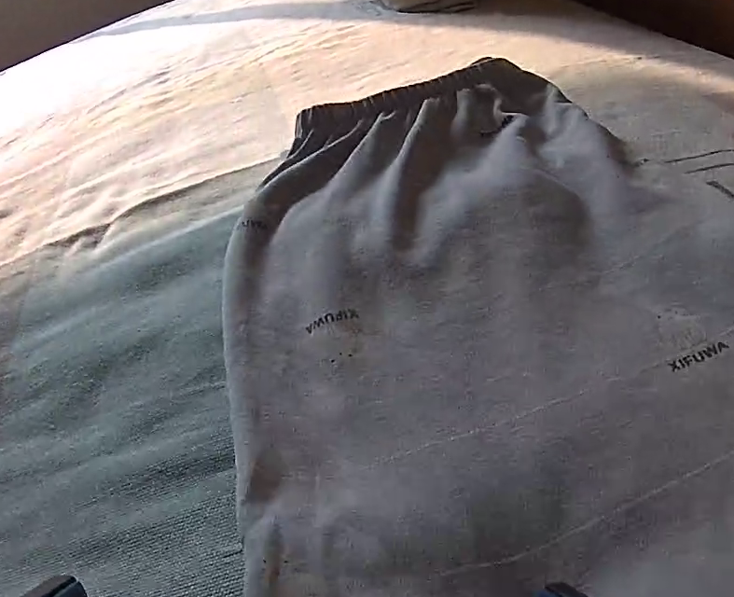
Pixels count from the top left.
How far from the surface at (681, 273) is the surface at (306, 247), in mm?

It's about 140 mm.

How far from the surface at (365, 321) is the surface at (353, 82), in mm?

It's about 337 mm.

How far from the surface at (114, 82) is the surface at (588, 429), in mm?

It's about 731 mm.

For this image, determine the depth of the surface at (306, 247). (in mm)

The camera is 272 mm from the surface at (306, 247).

